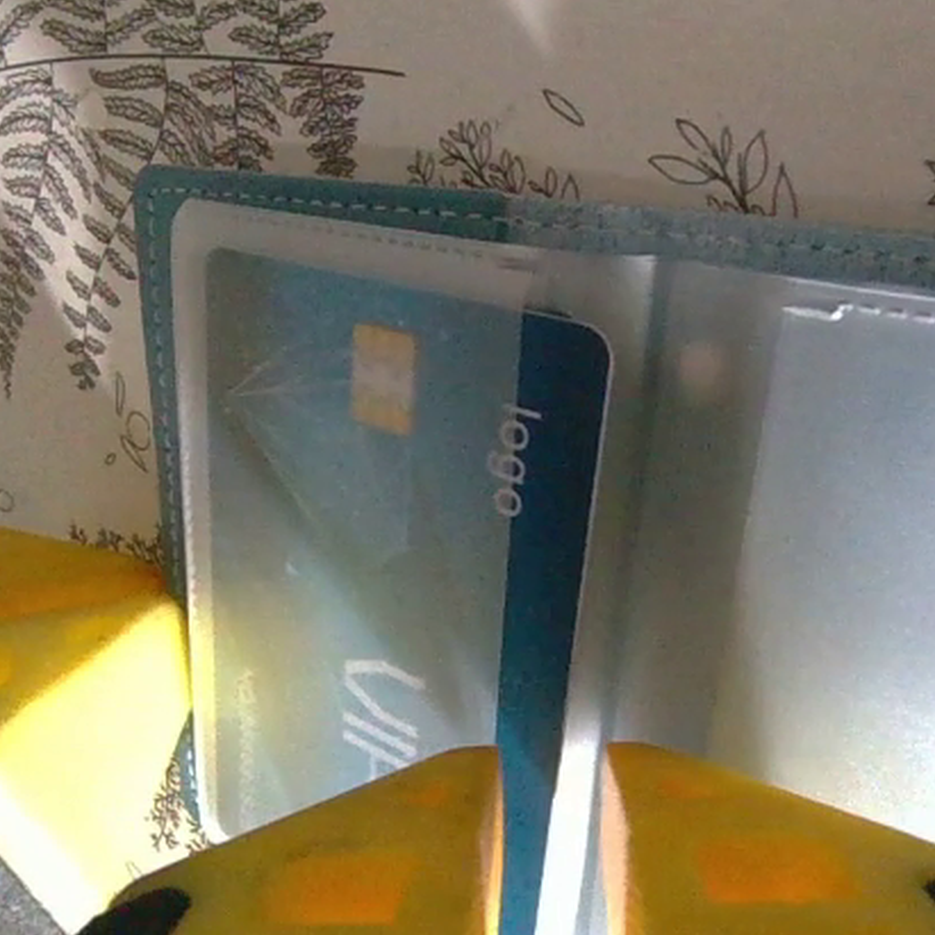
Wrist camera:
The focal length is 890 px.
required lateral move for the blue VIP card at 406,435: left
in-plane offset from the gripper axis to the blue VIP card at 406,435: left 15 millimeters, up 33 millimeters
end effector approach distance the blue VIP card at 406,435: 17 millimeters
